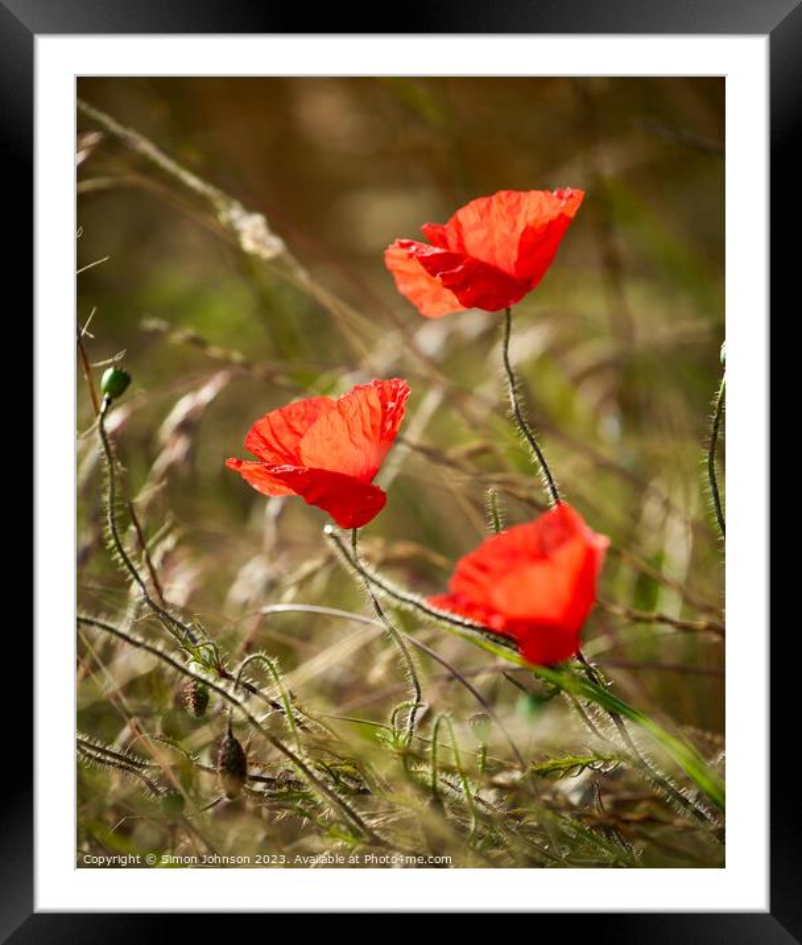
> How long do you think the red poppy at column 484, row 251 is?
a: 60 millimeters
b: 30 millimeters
a
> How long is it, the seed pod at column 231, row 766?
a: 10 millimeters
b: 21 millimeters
b
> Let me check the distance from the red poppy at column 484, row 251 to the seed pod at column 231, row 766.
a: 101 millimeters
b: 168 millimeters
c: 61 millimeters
b
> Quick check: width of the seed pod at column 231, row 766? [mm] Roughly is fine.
8 millimeters
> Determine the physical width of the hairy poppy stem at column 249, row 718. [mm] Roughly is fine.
2 millimeters
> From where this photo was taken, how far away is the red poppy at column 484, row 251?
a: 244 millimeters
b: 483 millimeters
b
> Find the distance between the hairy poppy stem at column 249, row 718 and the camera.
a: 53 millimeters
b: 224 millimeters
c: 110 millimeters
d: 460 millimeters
d
